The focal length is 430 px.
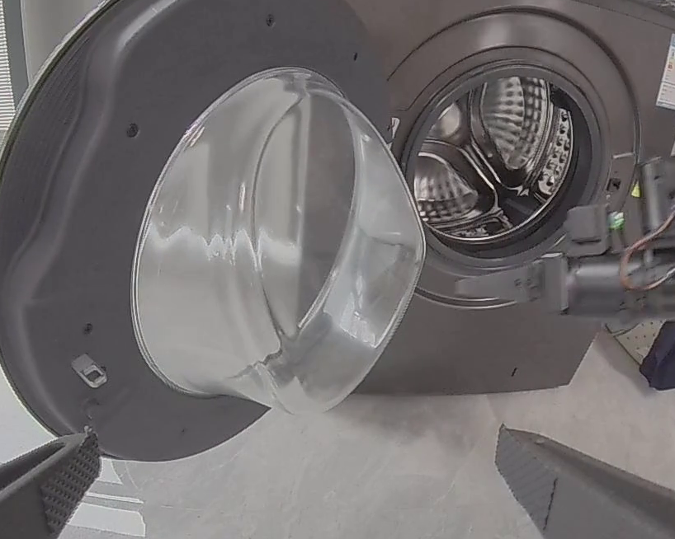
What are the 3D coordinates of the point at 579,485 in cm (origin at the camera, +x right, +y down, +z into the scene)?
(4.8, 4.3, 7.5)

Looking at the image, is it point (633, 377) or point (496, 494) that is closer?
point (496, 494)

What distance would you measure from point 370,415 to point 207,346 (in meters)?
0.577

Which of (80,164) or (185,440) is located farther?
(185,440)

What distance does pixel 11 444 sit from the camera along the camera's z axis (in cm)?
60.7

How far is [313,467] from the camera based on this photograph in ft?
2.268

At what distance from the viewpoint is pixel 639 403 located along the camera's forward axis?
856 mm

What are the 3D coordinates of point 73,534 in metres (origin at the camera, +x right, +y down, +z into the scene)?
(-0.377, 0.407, 0.515)

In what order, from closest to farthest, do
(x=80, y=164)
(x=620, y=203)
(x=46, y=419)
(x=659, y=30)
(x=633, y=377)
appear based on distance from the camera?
(x=80, y=164), (x=46, y=419), (x=659, y=30), (x=620, y=203), (x=633, y=377)

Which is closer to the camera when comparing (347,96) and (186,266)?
(186,266)

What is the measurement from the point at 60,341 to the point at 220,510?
50.2 centimetres

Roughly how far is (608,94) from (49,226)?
2.254 ft

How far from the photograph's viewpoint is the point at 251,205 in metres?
0.276

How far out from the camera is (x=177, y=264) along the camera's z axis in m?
0.261

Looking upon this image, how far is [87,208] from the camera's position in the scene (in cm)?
20.9

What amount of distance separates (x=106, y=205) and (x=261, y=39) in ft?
0.497

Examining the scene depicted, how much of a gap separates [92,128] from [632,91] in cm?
68.0

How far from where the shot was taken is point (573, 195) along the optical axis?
64.7 centimetres

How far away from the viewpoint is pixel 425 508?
64.8 centimetres

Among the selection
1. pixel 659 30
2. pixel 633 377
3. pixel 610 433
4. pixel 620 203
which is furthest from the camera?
pixel 633 377

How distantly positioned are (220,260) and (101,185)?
0.090 meters

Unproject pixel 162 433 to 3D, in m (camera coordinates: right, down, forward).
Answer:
(-0.136, 0.134, 0.317)

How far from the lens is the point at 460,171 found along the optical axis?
90.1 centimetres
